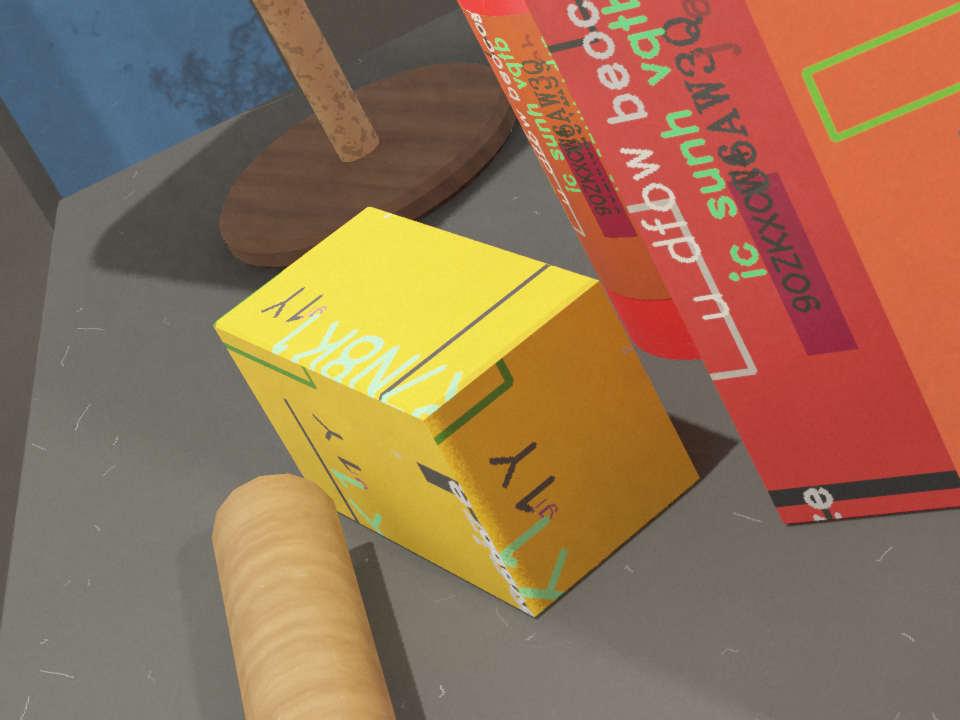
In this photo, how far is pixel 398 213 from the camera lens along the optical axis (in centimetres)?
61.5

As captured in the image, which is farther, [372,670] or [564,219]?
[564,219]

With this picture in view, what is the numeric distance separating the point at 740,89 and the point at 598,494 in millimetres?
95

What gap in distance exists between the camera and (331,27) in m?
1.969

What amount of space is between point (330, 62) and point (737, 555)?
9.04 inches

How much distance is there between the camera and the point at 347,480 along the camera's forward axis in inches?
19.74

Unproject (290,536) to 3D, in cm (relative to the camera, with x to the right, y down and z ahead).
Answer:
(-3.4, 3.2, 47.3)

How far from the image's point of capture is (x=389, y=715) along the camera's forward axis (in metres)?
0.429

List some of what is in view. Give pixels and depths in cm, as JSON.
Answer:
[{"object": "box", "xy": [461, 403], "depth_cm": 44.3}]

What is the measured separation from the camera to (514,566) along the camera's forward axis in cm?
45.5

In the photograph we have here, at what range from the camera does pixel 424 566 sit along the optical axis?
1.613ft

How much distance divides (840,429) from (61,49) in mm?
2572

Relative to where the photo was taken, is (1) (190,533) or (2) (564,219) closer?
(1) (190,533)

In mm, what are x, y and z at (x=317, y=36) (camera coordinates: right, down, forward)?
(-40, -79, 633)

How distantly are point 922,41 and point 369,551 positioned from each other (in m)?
0.242

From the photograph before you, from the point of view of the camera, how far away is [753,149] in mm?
401

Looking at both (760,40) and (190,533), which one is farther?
(190,533)

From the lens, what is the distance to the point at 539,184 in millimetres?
607
